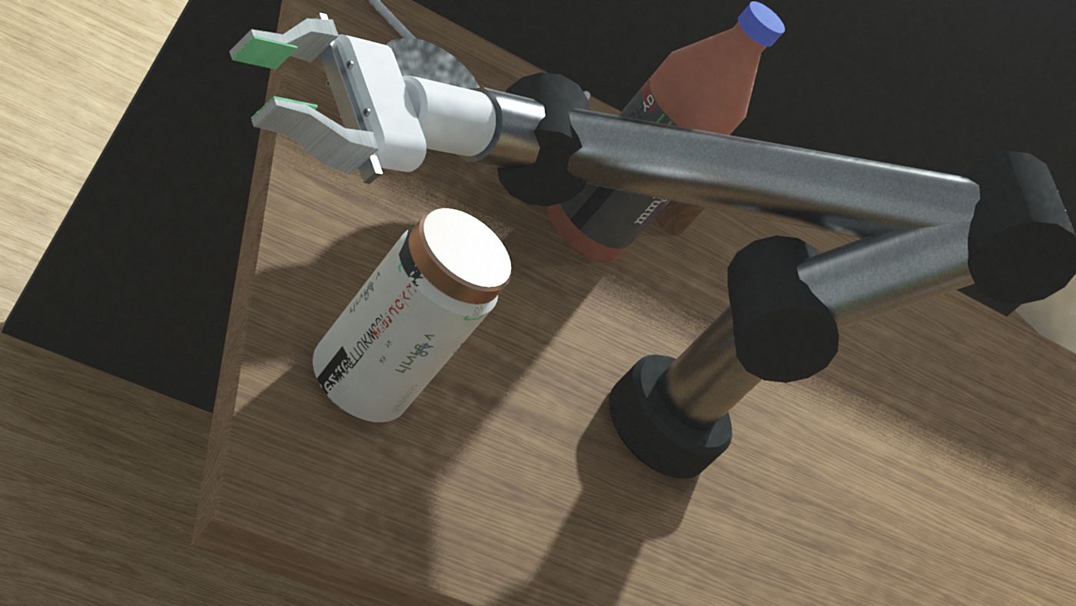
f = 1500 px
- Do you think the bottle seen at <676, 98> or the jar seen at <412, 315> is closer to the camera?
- the jar
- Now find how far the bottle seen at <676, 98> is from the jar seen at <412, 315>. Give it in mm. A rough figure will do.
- 316 mm
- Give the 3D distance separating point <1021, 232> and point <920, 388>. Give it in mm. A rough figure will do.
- 437 mm
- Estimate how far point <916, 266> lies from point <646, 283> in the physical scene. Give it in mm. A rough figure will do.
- 281 mm
